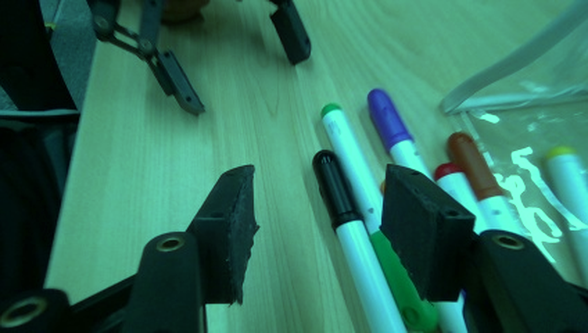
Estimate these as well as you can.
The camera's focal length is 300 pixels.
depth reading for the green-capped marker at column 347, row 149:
6.9 inches
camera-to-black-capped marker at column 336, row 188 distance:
6.4 inches
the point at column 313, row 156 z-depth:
7.0 inches
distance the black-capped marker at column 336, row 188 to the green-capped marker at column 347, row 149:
1.1 inches
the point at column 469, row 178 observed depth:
6.8 inches
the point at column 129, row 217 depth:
6.4 inches
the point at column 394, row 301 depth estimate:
5.4 inches
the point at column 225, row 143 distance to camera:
7.5 inches
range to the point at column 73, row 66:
44.6 inches
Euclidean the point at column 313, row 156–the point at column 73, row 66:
52.4 inches
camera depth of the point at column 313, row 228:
6.5 inches
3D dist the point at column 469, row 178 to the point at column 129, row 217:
7.5 inches
